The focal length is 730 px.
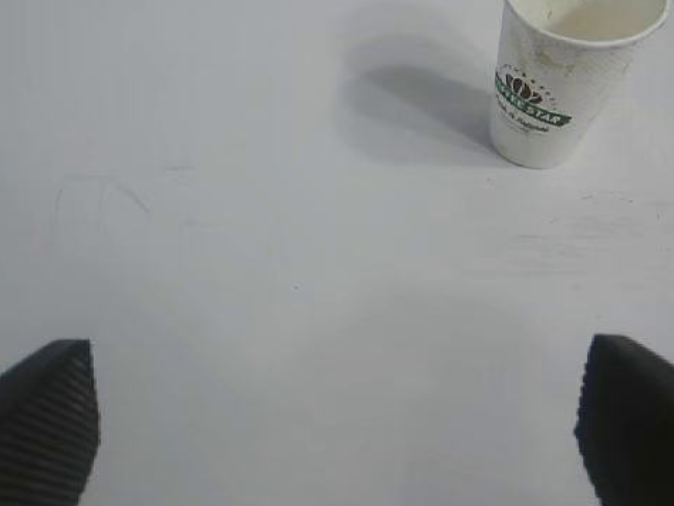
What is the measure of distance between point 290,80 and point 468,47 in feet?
0.43

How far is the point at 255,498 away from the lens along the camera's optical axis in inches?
13.75

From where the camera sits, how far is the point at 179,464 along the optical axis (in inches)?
14.09

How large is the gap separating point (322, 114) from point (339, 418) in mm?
207

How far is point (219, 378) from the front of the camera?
1.250 ft

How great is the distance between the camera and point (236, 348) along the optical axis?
0.39 meters

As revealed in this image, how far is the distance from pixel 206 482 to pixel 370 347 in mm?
105

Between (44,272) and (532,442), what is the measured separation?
0.903 feet

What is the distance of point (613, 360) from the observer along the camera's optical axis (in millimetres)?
109

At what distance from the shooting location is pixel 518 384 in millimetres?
380

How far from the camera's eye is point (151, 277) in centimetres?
41.3

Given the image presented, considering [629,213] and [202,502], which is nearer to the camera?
[202,502]

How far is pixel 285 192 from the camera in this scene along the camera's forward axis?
0.45 m

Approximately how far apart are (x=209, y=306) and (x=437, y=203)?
14.8 cm

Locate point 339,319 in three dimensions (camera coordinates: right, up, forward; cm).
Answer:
(0.1, -3.6, 40.0)

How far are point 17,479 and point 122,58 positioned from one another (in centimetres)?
45.8

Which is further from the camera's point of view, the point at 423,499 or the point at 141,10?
the point at 141,10

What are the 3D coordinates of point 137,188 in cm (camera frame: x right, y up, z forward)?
(-12.1, 3.9, 44.6)

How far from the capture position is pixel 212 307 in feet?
1.32

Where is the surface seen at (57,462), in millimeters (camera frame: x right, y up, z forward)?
(-38, -28, 103)

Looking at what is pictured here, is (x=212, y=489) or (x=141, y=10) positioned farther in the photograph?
(x=141, y=10)
